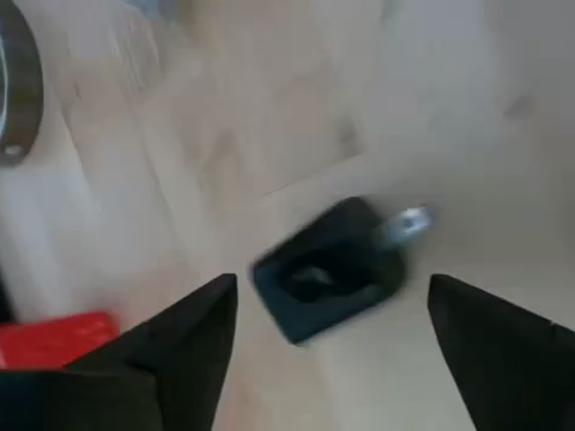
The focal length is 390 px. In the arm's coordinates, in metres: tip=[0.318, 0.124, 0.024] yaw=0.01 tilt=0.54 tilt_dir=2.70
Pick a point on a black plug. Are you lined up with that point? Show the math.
Black plug: at (321, 274)
Going straight down, the gripper lands at: (336, 283)
Error right in the picture ≈ -0.005 m
Error up in the picture ≈ 0.002 m
Picture right, in the arm's axes = (cos(yaw), sin(yaw)) = (cos(0.01), sin(0.01)) = (1.000, 0.010)
Picture up, in the arm's axes = (-sin(yaw), cos(yaw)) = (-0.010, 1.000)
Move = error right × picture right + error up × picture up = -0.005 × (1.000, 0.010) + 0.002 × (-0.010, 1.000) = (-0.005, 0.002) m
Goal = tip + move = (0.318, 0.124) + (-0.005, 0.002) = (0.313, 0.126) m
Distance to move = √((-0.005)² + 0.002²) = 0.005 m
Lined up (within 0.02 m)? 0.005 < 0.02, so yes
